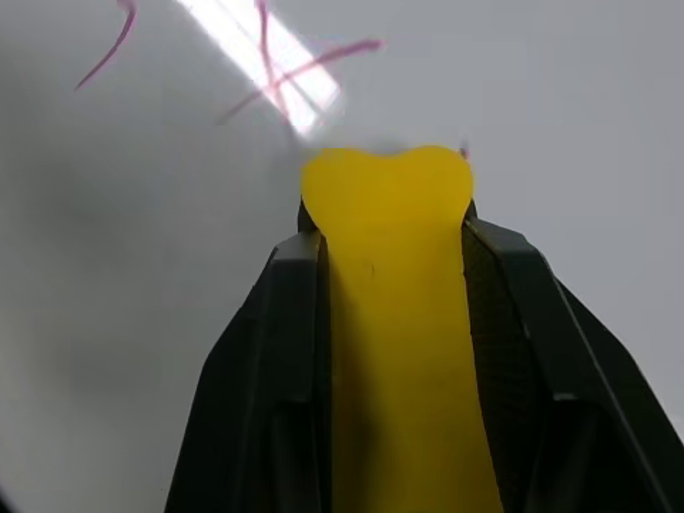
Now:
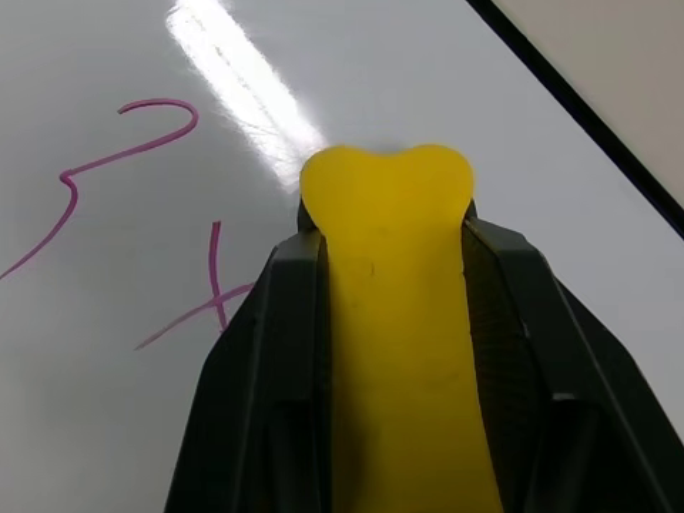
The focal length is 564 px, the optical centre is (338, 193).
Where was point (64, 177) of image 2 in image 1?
out of view
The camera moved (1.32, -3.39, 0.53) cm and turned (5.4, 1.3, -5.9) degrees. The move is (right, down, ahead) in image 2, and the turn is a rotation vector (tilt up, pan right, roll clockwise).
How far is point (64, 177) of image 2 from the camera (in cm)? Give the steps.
Same point in image 1: out of view, so can't triangulate
Depth by eye ≈ 12.1 cm
